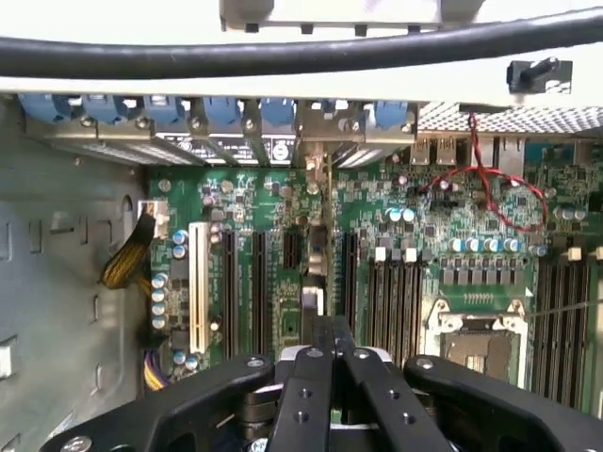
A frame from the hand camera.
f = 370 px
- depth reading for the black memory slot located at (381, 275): 25.8 centimeters
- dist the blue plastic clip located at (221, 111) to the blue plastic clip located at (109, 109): 3.8 centimeters
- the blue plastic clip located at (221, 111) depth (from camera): 12.9 centimeters
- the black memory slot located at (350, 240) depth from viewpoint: 25.0 centimeters
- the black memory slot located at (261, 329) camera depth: 25.5 centimeters
